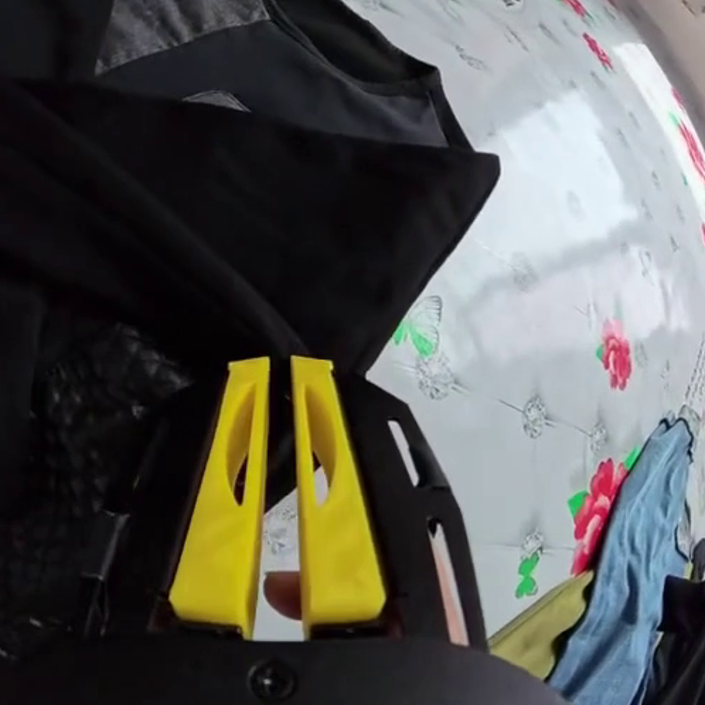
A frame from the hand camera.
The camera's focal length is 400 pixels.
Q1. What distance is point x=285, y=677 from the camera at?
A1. The camera is 4 centimeters from point x=285, y=677.

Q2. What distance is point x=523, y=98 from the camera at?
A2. The camera is 37 centimeters from point x=523, y=98.

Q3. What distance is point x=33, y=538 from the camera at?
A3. The camera is 14 centimeters from point x=33, y=538.

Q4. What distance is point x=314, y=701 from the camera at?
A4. The camera is 4 centimeters from point x=314, y=701.

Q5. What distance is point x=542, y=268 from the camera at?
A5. The camera is 34 centimeters from point x=542, y=268.

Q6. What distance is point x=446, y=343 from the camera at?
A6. The camera is 28 centimeters from point x=446, y=343.

